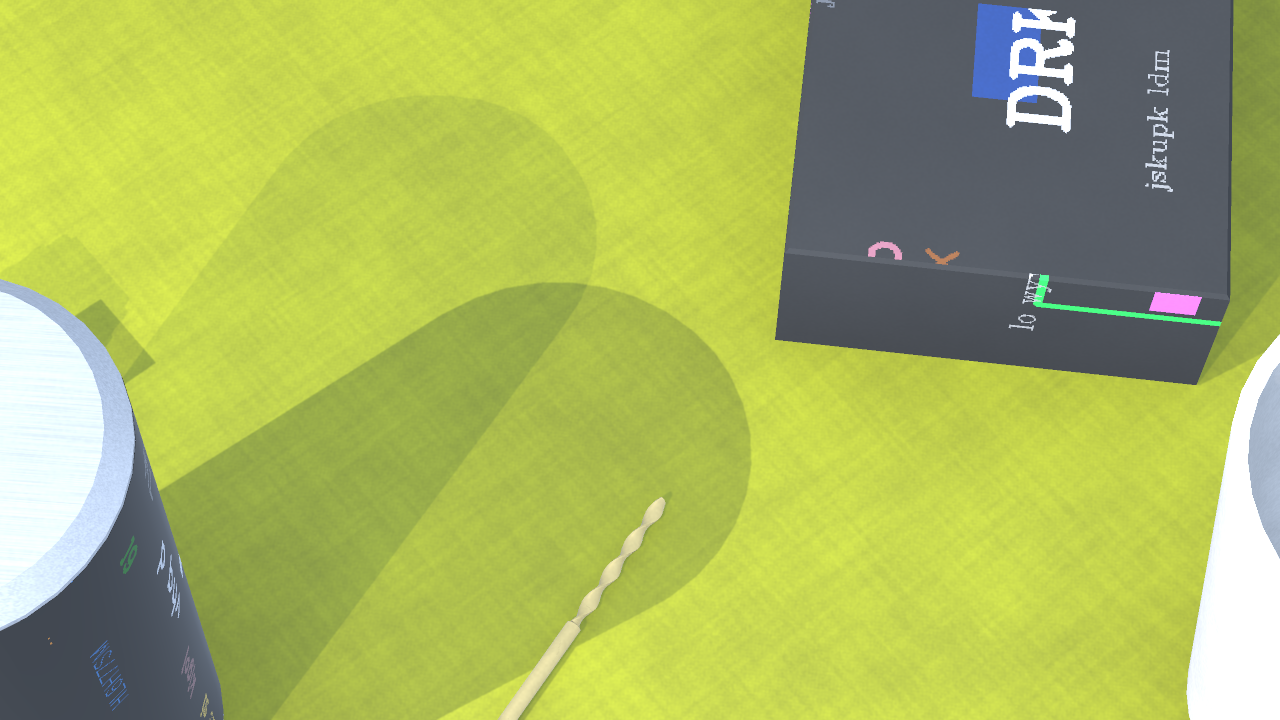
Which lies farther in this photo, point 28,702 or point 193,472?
point 193,472

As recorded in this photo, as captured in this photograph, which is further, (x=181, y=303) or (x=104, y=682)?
(x=181, y=303)

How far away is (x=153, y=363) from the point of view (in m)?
0.560

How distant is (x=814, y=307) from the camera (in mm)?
550

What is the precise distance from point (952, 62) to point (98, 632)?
0.224m

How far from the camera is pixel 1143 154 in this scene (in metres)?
0.545

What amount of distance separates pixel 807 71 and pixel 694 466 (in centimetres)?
8.4

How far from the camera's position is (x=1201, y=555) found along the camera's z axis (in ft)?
1.776

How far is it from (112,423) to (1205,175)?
23.7 centimetres

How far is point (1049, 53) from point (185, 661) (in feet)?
0.715

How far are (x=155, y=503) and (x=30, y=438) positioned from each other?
30 mm

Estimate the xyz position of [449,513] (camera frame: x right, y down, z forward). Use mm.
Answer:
(-38, 31, 544)

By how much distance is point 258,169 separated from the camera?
1.915ft

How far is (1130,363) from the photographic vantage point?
0.555 meters

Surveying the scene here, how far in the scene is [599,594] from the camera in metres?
0.533

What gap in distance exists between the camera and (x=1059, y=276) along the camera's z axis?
1.741 feet

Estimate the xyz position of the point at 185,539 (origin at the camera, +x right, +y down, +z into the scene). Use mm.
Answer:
(-91, 36, 540)

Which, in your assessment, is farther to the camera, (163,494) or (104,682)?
(163,494)

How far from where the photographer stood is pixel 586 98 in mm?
594

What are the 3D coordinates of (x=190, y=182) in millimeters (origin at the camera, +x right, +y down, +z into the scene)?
(-97, -38, 582)

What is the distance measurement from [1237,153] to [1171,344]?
6.4 centimetres
